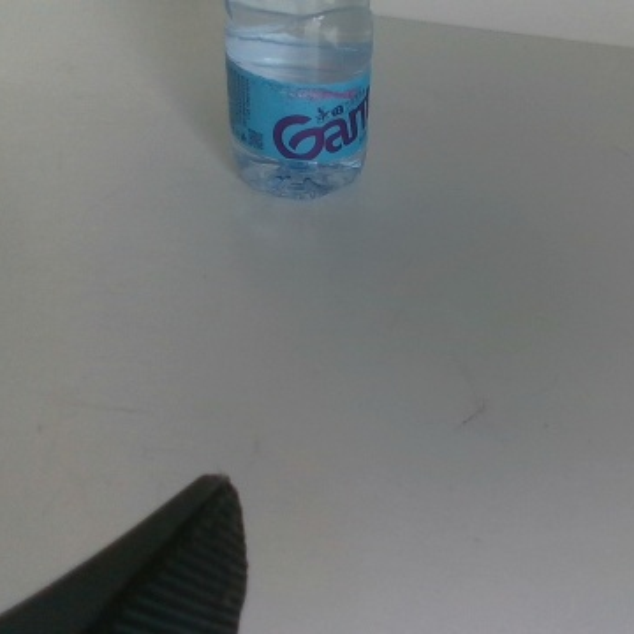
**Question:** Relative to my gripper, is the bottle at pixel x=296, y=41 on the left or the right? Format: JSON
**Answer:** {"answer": "left"}

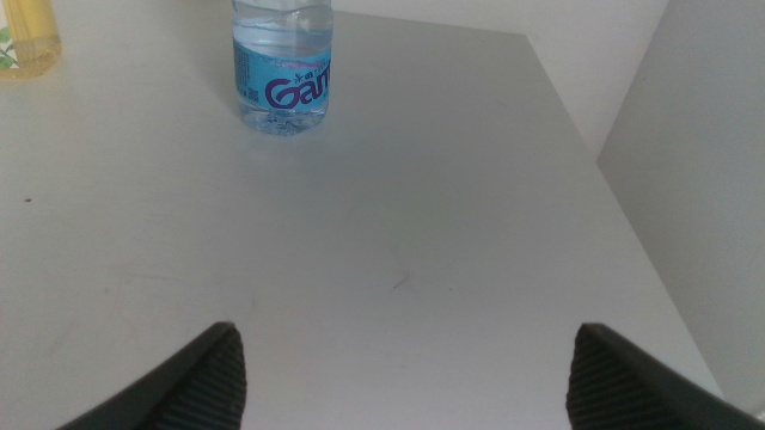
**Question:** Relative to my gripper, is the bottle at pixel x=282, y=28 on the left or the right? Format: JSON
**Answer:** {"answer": "left"}

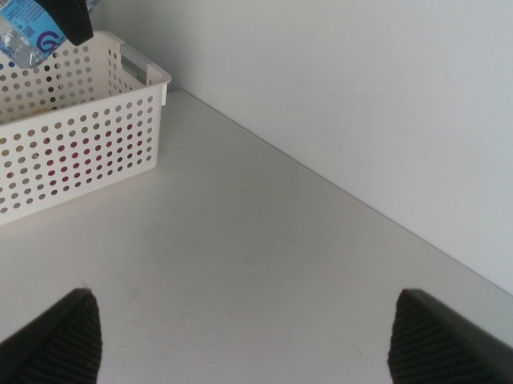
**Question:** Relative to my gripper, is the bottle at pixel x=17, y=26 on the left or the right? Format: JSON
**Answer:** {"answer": "left"}

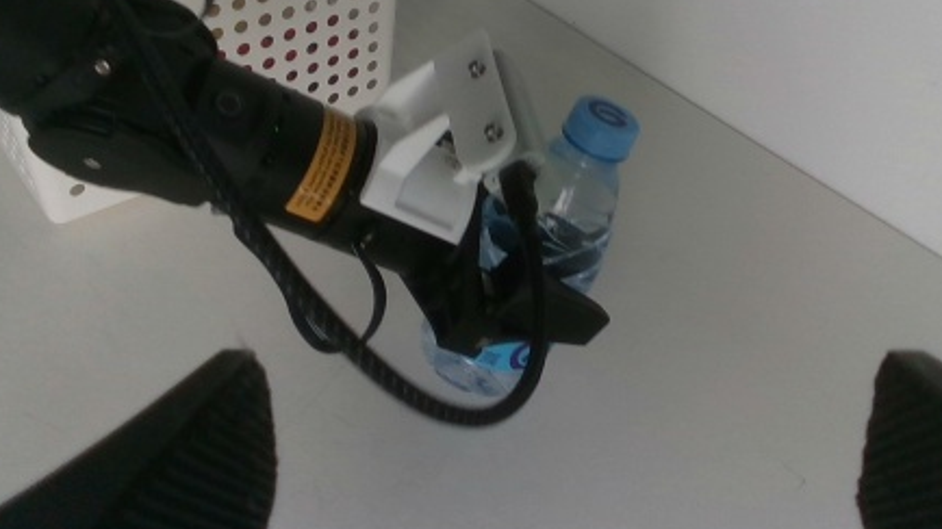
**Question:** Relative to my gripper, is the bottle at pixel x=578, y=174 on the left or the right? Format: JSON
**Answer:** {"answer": "right"}

